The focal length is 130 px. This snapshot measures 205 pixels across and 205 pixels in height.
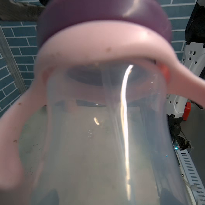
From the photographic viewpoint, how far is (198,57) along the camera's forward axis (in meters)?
0.331

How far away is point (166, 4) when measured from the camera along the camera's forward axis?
1.758 feet

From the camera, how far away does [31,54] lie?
683 millimetres

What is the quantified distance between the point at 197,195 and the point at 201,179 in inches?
2.22

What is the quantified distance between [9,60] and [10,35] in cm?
11.9

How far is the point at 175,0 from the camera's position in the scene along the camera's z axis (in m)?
0.523

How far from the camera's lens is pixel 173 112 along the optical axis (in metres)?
0.397

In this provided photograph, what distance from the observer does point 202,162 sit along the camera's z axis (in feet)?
1.399

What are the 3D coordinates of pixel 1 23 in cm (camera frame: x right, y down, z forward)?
(-45.2, -32.8, 63.6)

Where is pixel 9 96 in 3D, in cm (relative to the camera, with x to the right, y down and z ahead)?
(-50.2, -2.6, 72.8)

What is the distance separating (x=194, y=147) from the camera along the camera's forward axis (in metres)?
0.475

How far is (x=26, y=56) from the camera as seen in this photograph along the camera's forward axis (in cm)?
69.4

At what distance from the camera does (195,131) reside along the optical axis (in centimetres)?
54.2

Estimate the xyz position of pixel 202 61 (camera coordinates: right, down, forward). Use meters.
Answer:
(0.254, -0.095, 0.329)
